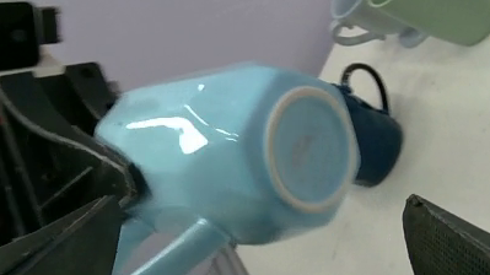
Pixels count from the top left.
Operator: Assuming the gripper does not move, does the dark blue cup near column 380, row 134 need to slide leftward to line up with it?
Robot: Yes
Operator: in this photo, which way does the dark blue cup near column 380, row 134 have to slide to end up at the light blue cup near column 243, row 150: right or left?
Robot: Left
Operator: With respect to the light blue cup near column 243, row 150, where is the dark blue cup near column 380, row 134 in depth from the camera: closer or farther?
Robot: Farther
